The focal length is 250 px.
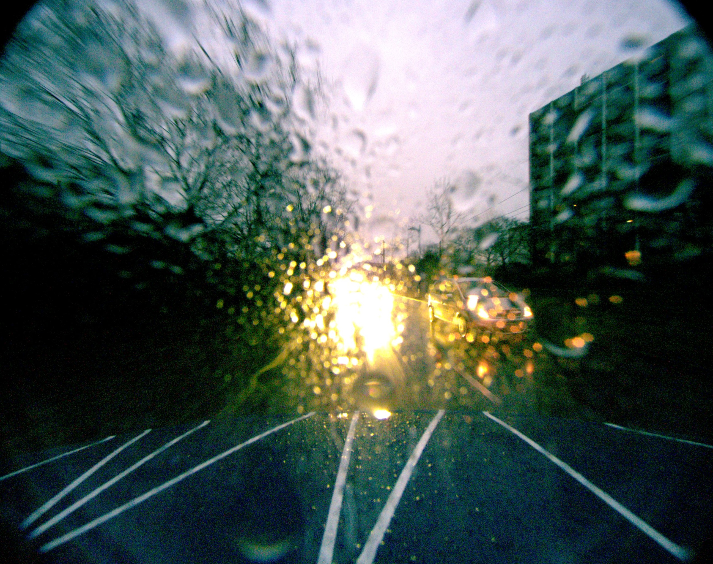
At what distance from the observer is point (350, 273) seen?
49.3 ft

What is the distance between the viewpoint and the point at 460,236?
37.1m

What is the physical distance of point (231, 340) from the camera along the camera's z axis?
609 cm

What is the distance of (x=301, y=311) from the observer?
12.6 metres

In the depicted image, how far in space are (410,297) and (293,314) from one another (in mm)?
13497

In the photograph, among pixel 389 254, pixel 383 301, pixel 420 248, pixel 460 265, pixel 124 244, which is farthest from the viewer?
pixel 460 265

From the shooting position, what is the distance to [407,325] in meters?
9.18

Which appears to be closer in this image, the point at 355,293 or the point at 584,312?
the point at 584,312

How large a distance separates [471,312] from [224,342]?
6379 mm

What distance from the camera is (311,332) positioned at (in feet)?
28.9

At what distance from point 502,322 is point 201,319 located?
7.84 metres

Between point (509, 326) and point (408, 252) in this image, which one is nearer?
point (509, 326)

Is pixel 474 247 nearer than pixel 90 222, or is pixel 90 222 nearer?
pixel 90 222

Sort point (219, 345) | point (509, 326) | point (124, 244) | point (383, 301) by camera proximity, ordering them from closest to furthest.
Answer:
point (219, 345)
point (509, 326)
point (124, 244)
point (383, 301)

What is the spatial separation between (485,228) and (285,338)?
26.2 metres

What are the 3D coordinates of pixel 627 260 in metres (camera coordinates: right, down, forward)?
(29.54, -2.66, 27.46)

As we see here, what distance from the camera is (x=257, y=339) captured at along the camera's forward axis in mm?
6461

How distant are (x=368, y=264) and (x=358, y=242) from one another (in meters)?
23.1

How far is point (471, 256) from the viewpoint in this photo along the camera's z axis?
2103 inches

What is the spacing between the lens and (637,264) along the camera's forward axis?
84.3 feet

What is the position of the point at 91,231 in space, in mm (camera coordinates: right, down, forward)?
(-7119, -1415, 6683)

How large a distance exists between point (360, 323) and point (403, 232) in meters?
14.8

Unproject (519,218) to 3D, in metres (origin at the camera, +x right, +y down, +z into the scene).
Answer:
(26.96, -11.00, 41.84)
